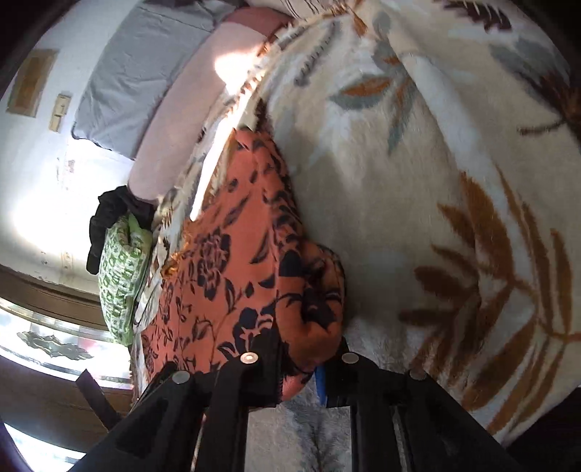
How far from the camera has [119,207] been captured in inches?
23.97

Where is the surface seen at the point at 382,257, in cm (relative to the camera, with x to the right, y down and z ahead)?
(4.6, 0.1, 11.2)

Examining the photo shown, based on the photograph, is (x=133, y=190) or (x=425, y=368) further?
(x=133, y=190)

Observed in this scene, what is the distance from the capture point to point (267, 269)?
5.67 inches

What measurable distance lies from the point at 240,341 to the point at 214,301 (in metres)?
0.062

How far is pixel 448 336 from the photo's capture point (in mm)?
78

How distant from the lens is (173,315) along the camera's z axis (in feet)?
0.914

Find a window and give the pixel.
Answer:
(54, 344)

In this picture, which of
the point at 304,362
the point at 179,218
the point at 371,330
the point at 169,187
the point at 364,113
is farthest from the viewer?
the point at 169,187

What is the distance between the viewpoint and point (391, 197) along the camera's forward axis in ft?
0.376

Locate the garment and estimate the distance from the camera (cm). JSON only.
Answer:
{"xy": [236, 275], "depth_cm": 17.3}

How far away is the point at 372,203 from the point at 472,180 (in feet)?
0.206

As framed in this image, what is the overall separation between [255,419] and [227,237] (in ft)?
0.538

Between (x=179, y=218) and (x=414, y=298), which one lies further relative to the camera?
(x=179, y=218)

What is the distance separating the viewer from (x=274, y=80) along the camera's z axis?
11.08 inches

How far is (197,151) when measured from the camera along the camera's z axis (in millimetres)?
501

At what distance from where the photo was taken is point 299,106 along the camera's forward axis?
0.710 ft

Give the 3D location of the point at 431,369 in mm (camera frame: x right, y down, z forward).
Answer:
(63, 53, 79)

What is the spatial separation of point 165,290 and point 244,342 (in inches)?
11.48
